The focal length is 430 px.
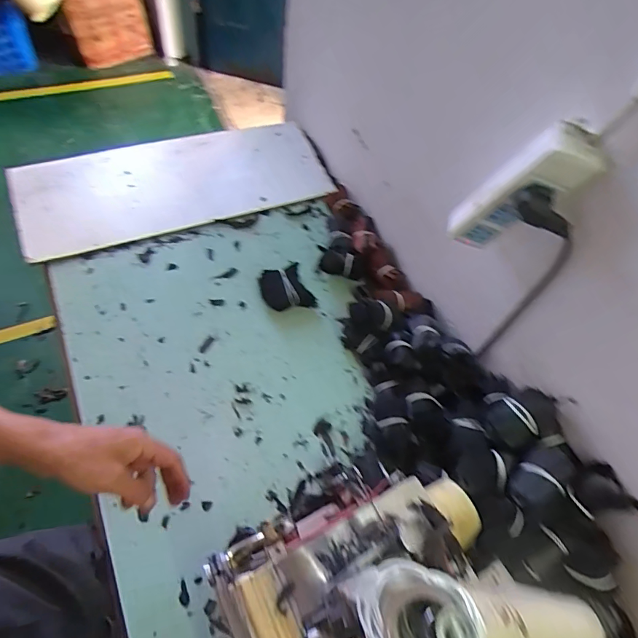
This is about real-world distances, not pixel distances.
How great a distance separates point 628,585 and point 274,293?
0.61 metres

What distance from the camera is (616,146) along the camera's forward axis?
35.9 cm

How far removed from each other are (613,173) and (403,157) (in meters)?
0.45

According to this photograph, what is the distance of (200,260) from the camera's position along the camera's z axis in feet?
2.34

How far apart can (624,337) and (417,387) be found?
0.812 ft

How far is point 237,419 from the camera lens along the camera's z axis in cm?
60.1

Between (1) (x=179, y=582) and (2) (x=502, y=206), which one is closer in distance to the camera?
(2) (x=502, y=206)

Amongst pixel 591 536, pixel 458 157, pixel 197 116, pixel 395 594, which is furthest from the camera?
pixel 197 116

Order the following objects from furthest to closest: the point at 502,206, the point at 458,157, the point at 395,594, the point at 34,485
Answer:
the point at 34,485 → the point at 458,157 → the point at 502,206 → the point at 395,594

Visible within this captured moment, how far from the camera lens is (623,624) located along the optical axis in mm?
515

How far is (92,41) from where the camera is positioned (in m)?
1.95

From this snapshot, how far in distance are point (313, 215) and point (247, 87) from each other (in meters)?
1.54

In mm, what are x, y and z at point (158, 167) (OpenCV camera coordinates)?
(-295, -279, 783)

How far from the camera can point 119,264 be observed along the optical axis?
2.256ft

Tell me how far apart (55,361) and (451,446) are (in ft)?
4.16

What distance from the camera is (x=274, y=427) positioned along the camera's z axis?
0.61 m

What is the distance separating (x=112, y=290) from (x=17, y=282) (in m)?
1.04

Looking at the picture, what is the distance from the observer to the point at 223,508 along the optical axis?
0.55 m

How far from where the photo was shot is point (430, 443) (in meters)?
0.56

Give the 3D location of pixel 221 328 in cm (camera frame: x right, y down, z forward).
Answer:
(-15.3, 1.4, 66.6)

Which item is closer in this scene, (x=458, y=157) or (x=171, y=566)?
(x=171, y=566)

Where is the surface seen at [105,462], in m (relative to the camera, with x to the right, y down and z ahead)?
(-0.188, 0.127, 0.375)

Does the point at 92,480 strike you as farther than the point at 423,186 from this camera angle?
No
